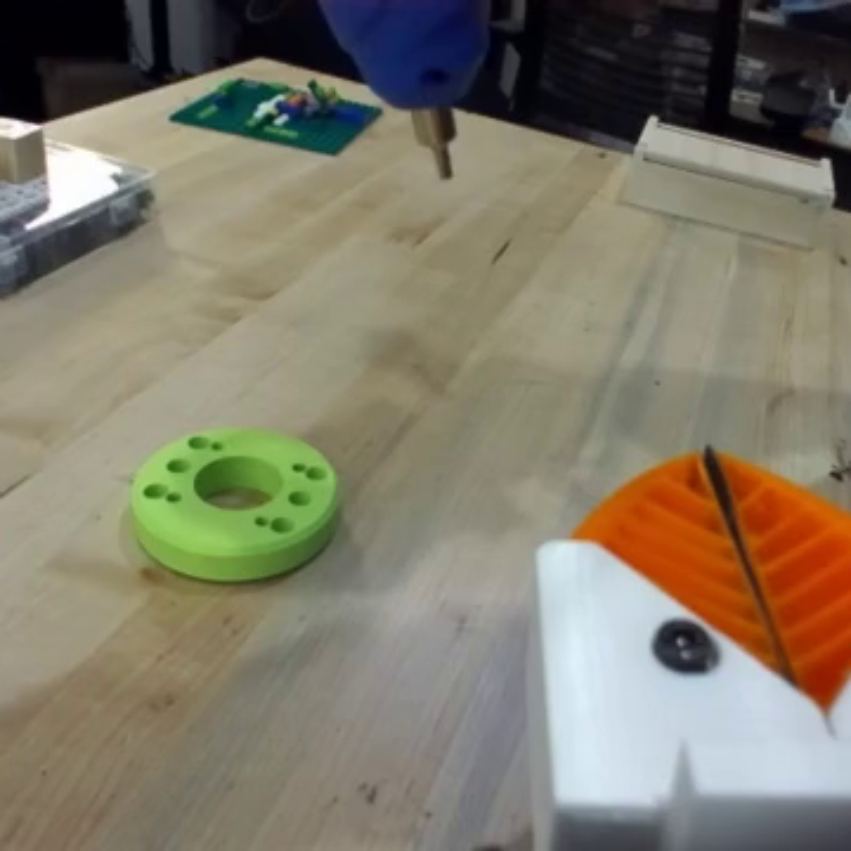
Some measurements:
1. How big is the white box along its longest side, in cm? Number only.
19.3
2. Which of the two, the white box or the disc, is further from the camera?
white box
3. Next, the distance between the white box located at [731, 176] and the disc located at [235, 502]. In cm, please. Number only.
61.2
